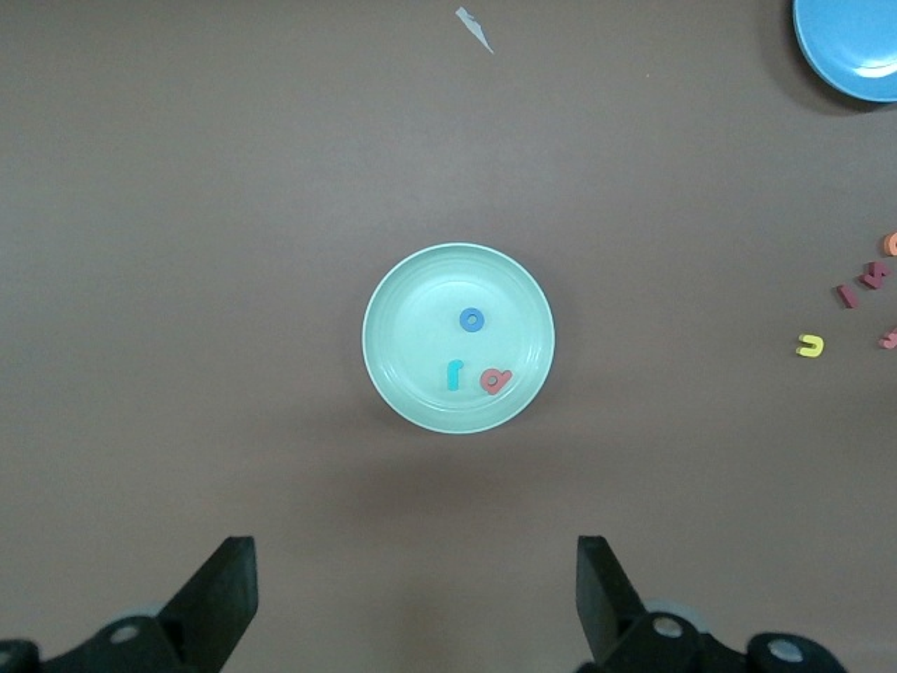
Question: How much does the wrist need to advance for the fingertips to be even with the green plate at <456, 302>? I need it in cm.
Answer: approximately 41.6 cm

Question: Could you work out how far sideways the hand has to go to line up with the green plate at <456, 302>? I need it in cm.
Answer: right: 1.3 cm

